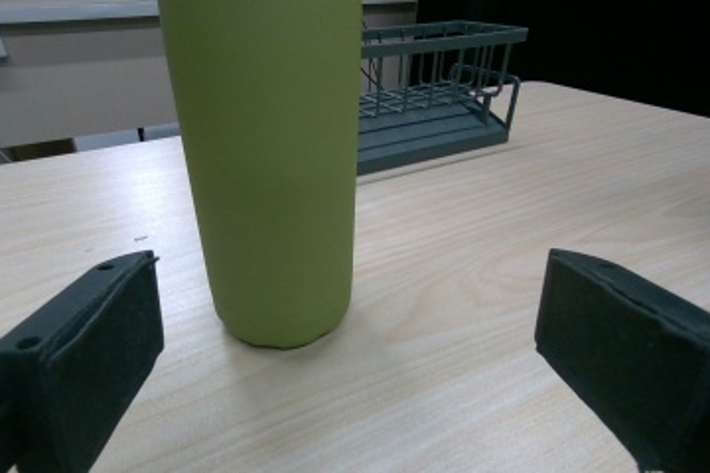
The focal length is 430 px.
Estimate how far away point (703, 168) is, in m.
0.373
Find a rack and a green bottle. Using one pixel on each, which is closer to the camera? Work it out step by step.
Rack: pixel (456, 79), depth: about 42.0 cm
Green bottle: pixel (261, 54), depth: about 13.1 cm
Comparison: 13.1 < 42.0
Closer: green bottle
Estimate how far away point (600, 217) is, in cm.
30.1
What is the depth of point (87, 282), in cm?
7.8
